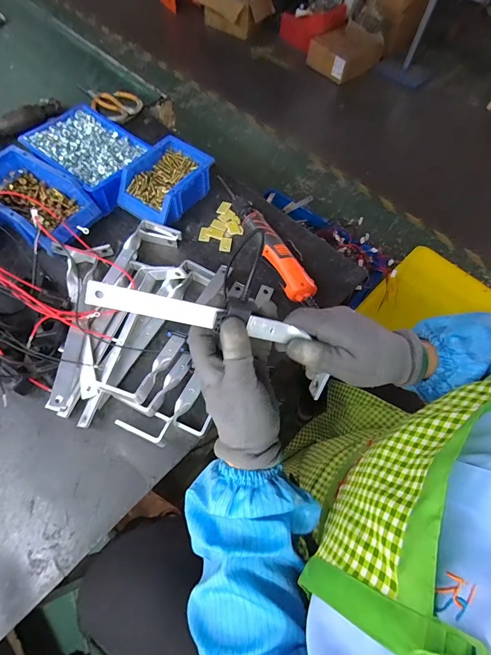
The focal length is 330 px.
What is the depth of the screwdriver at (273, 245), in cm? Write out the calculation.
Edges: (217, 178), (314, 305)
Physical size parallel to the image plane ≈ 27.6 cm
Apparent size = sqrt((314 - 217)^2 + (305 - 178)^2) = 160 px
Distance from the camera = focal length * physical size / apparent size = 330 * 27.6 / 160 = 56.9 cm
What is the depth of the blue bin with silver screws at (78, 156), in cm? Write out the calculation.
Edges: (23, 134), (112, 211)
Physical size parallel to the image plane ≈ 21.8 cm
Apparent size = sqrt((112 - 23)^2 + (211 - 134)^2) = 118 px
Distance from the camera = focal length * physical size / apparent size = 330 * 21.8 / 118 = 61.0 cm
